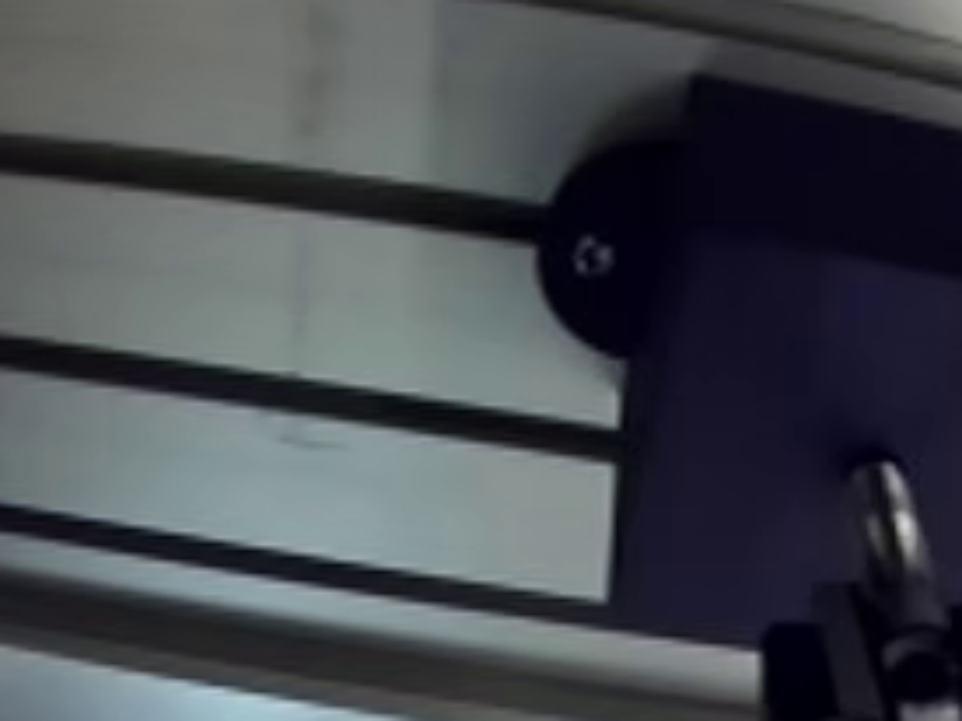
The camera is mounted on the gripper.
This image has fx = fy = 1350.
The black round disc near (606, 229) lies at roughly 10 inches from the camera.
